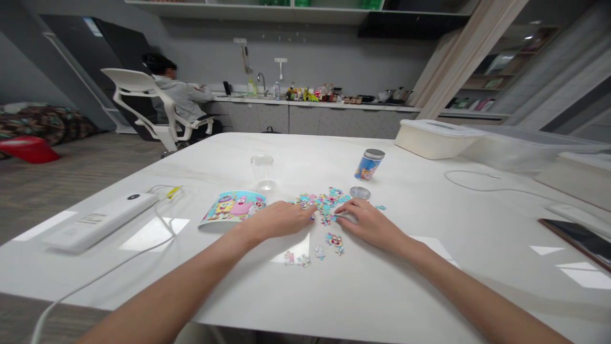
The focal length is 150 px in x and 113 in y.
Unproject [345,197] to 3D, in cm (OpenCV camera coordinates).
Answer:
(11.3, 8.8, 39.6)

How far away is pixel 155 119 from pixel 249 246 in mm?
2277

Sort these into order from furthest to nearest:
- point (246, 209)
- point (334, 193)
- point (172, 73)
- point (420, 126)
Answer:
point (172, 73) > point (420, 126) > point (334, 193) > point (246, 209)

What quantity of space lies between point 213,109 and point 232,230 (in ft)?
8.091

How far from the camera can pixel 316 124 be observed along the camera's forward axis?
6.550 ft

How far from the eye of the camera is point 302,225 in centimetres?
25.5

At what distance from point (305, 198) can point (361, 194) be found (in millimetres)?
156

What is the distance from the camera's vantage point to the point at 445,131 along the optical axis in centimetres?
57.4

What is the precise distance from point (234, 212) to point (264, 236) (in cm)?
11.0

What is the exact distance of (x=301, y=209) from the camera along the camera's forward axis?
26.9 cm

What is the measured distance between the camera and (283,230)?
23.5cm

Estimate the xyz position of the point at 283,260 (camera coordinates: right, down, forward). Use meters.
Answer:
(-0.033, 0.197, 0.252)

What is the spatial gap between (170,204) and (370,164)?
0.537 m

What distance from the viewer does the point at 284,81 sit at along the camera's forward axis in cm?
206.6

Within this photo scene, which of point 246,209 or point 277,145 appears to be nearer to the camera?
point 246,209

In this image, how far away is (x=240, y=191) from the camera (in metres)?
0.355

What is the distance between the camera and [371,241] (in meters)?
0.255

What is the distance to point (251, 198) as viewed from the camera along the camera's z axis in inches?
13.24

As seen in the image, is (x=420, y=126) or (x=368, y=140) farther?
(x=368, y=140)

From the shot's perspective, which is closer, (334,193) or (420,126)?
(334,193)

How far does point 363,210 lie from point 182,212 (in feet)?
1.293

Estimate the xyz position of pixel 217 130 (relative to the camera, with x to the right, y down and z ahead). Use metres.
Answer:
(-1.205, -0.790, 2.086)

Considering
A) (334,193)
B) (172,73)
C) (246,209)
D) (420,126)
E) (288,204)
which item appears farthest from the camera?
(172,73)
